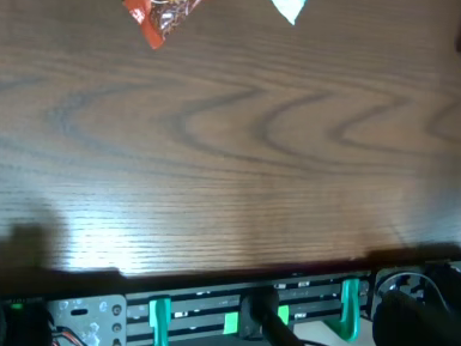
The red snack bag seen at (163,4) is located 12.5 inches from the end effector's fingertips.
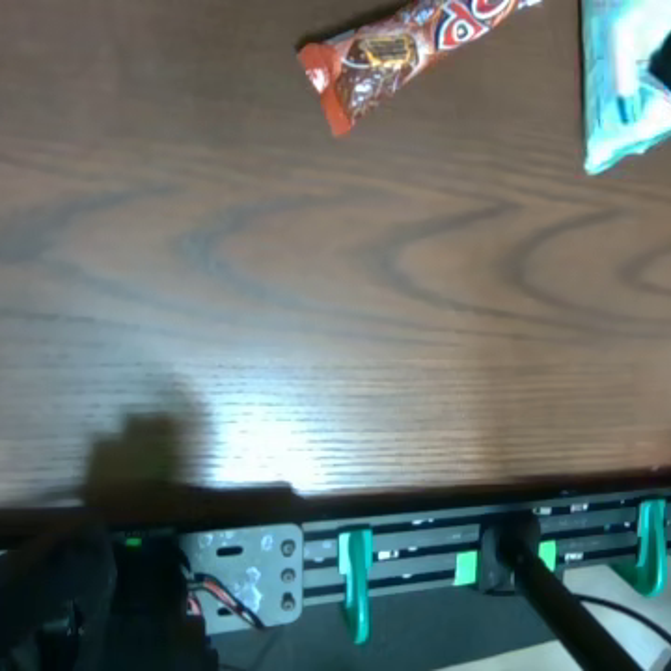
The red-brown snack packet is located 12.5 inches from the end effector's fingertips.
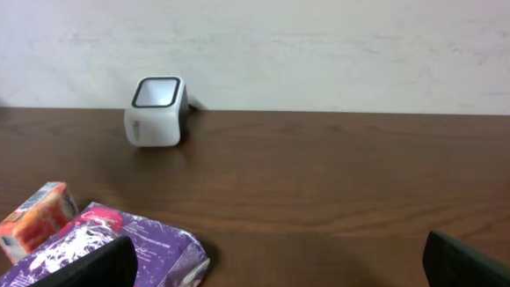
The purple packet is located 6.1 inches from the end effector's fingertips.
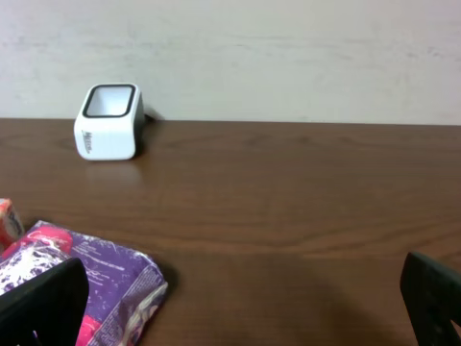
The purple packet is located 6.1 inches from the end effector's fingertips.
